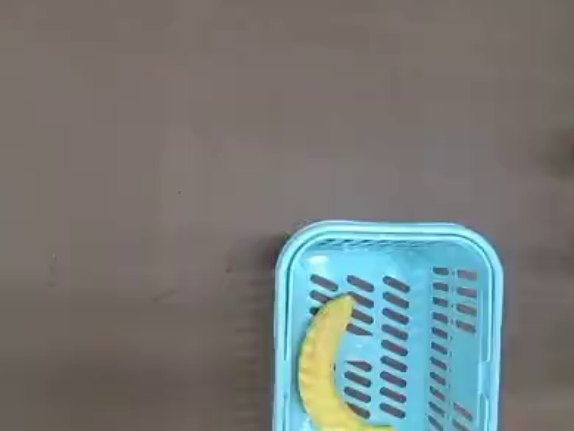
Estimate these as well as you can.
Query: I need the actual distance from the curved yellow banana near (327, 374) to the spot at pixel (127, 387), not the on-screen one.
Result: 8.9 inches
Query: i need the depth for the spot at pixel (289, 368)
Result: 19.5 inches
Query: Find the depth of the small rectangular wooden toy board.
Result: This photo doesn't show any small rectangular wooden toy board.
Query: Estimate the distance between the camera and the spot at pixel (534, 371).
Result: 25.7 inches
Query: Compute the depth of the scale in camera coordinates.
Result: I can't find the scale in this picture.
